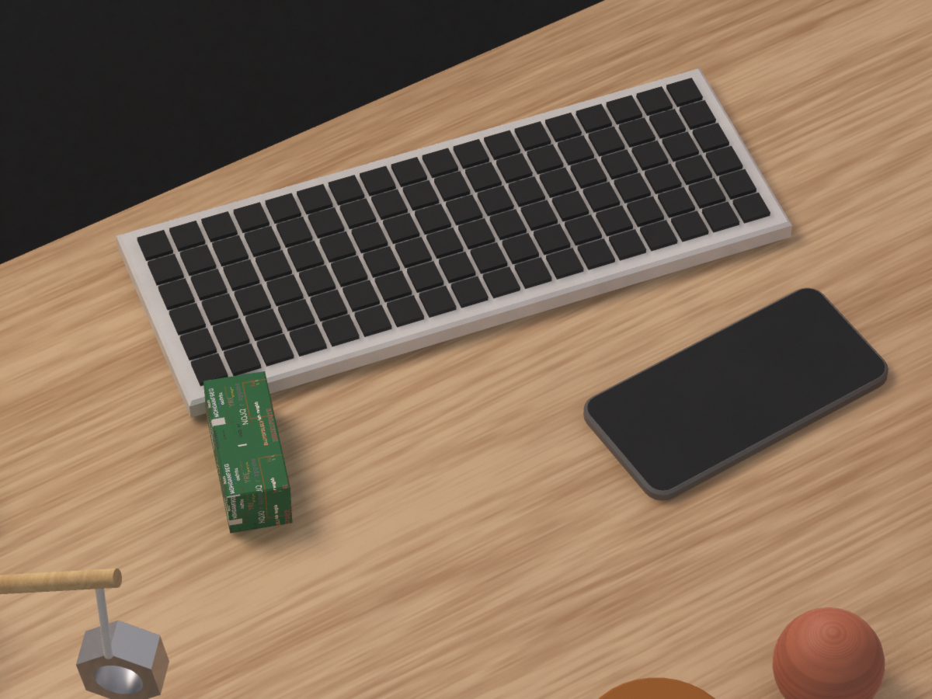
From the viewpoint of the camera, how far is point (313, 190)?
78.74 inches

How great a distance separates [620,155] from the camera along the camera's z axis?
2.017 metres

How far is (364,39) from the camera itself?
246.0cm

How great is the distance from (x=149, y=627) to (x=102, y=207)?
0.653 m

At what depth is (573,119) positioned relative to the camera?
2.035m

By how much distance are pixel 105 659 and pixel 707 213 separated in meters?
0.658

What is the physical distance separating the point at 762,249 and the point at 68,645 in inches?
18.11

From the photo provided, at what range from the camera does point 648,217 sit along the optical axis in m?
1.988

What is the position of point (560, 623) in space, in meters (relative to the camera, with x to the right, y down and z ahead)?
(0.049, 0.143, 1.837)

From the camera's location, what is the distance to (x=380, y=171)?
2.009 m

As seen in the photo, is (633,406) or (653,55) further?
(653,55)

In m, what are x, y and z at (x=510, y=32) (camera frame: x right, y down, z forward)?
(0.032, -0.229, 2.543)

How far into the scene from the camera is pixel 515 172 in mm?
2009

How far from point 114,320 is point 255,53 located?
48.5cm

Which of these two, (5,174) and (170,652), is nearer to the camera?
(170,652)

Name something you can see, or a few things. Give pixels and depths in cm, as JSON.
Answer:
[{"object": "nut", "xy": [126, 664], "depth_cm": 143.1}, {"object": "phone", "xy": [735, 393], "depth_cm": 192.1}]

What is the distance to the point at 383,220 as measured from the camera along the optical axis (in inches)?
78.19
